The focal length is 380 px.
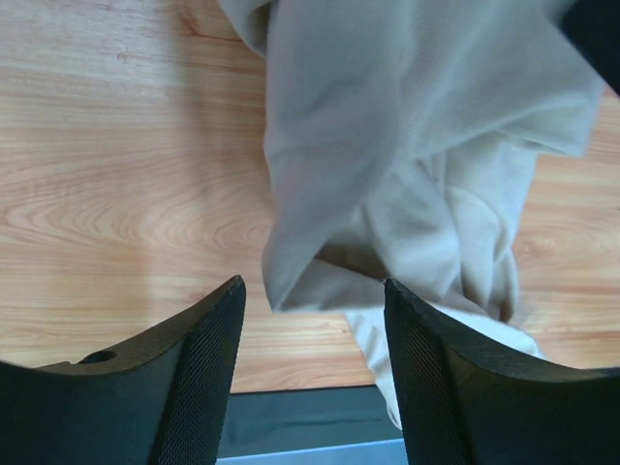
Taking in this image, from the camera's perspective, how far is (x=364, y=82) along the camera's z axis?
9.0 cm

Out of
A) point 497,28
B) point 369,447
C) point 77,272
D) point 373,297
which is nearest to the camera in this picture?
point 497,28

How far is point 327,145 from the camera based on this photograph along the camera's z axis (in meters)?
0.10

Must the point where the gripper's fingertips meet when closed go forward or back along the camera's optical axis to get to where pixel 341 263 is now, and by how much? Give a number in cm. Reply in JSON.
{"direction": "forward", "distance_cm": 2.4}

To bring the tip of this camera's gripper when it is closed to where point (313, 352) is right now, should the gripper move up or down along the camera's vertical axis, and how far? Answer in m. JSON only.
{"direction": "down", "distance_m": 0.064}

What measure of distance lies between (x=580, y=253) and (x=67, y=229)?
0.30 metres

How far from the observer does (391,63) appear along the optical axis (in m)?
0.09

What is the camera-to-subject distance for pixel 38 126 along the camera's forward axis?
0.443ft

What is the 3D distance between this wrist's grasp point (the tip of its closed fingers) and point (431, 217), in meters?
0.05

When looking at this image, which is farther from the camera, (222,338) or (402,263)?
(402,263)

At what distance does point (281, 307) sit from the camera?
0.14m

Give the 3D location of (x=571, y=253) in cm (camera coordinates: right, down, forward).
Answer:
(16.6, 1.2, 24.4)

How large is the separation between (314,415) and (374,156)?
0.989ft

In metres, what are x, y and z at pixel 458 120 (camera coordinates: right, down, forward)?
(0.039, -0.031, 0.103)

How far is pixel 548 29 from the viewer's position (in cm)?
9.8

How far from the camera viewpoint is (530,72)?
102mm

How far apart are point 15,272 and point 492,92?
0.21m

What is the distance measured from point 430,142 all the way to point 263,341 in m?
0.19

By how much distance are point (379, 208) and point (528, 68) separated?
68 millimetres

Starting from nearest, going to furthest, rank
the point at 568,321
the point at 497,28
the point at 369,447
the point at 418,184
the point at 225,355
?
the point at 497,28, the point at 225,355, the point at 418,184, the point at 568,321, the point at 369,447

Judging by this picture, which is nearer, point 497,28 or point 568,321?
point 497,28

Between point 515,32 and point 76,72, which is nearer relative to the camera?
point 515,32

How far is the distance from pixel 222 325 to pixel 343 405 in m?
0.26

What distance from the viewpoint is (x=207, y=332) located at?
9.7cm

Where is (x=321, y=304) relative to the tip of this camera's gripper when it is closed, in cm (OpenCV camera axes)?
(0.3, 0.8, 0.7)

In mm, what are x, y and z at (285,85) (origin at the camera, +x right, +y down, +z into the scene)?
(-8, -38, 95)

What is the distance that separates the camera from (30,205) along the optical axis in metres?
0.16
